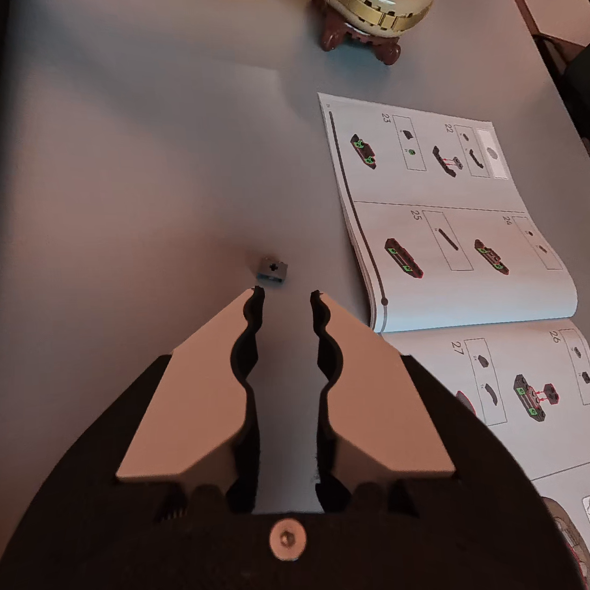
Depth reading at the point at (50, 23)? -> Approximately 212 mm.
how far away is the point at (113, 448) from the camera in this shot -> Approximately 65 mm.
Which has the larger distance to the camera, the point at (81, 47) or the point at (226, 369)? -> The point at (81, 47).
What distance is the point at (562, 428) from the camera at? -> Approximately 206 mm.
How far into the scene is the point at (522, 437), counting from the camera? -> Approximately 195 mm.
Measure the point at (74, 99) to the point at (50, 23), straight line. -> Approximately 60 mm.
